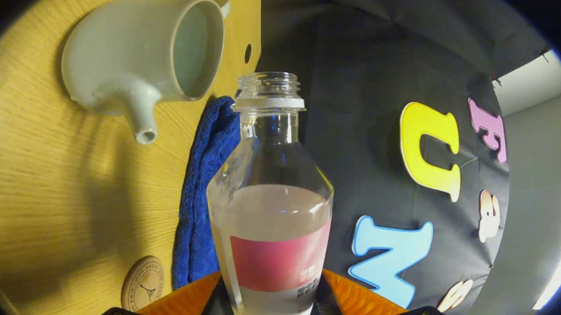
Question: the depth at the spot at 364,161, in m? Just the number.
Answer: 0.519

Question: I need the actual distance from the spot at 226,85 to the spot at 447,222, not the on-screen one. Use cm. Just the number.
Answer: 74.9

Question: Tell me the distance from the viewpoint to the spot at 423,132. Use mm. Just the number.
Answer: 549

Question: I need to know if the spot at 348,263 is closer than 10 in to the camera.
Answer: No

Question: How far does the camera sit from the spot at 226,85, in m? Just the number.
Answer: 0.383

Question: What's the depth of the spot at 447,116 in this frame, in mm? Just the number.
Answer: 592

